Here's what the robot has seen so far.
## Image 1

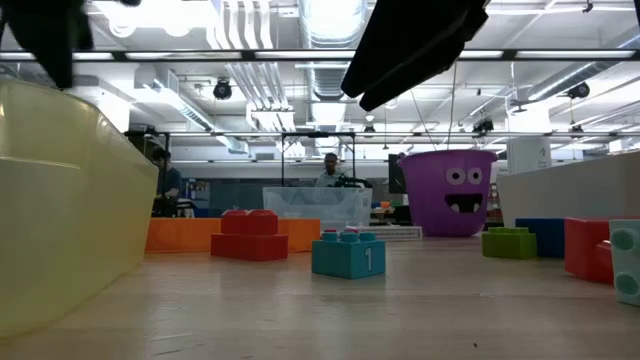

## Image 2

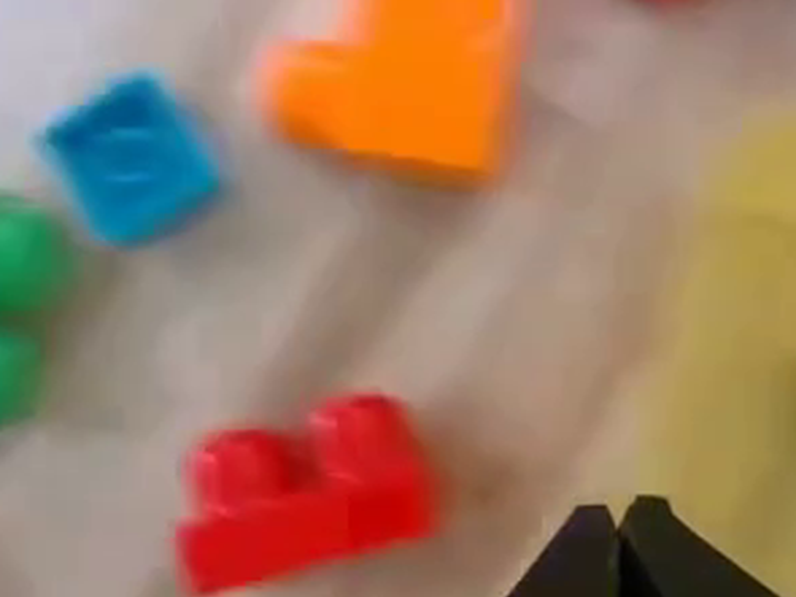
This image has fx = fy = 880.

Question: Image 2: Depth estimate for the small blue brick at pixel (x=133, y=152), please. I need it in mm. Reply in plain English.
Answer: Somewhere near 218 mm.

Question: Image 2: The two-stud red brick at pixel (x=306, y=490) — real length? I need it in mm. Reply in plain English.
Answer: close to 61 mm

